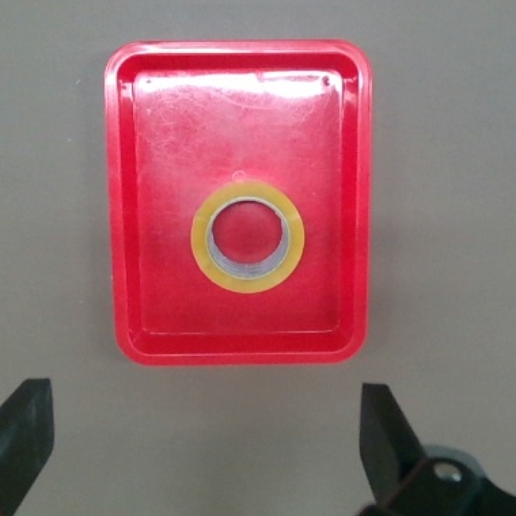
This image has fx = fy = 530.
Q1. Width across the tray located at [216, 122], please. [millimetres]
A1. 263 mm

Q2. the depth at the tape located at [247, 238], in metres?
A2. 0.564 m

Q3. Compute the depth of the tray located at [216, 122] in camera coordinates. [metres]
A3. 0.548 m

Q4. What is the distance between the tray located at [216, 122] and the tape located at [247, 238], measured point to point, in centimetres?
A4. 12.6 cm

